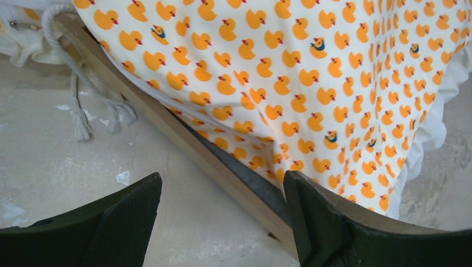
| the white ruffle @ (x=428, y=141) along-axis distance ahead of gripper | 4.9 inches. |
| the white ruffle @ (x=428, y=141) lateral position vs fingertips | 10.4 inches right. |
